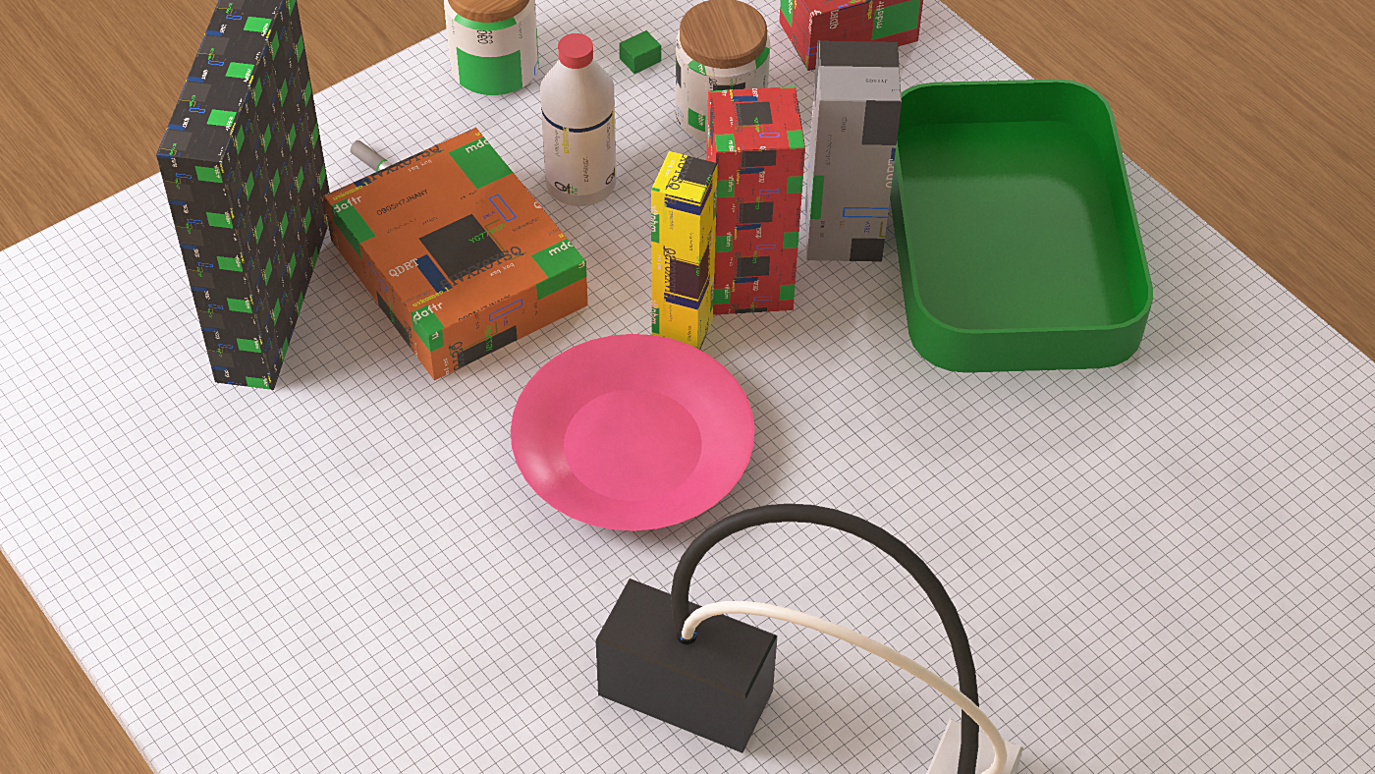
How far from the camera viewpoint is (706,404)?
73.75 inches

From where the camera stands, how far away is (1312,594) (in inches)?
69.94

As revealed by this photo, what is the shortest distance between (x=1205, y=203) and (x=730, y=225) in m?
1.397

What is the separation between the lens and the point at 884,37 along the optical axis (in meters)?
2.132

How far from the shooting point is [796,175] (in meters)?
1.810

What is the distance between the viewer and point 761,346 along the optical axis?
192.4cm

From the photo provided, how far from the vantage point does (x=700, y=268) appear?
1.828m

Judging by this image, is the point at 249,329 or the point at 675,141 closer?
the point at 249,329

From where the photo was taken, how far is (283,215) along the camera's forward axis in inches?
72.84

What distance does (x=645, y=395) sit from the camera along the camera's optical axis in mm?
1886

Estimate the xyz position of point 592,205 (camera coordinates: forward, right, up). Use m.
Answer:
(2.021, -0.086, 0.164)

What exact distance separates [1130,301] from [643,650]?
0.591m

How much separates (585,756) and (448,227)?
0.497 meters

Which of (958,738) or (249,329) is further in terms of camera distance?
(249,329)

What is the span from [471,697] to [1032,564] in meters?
0.459

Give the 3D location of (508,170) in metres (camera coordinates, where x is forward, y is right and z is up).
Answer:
(1.963, -0.158, 0.190)

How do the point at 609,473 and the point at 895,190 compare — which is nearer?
the point at 609,473
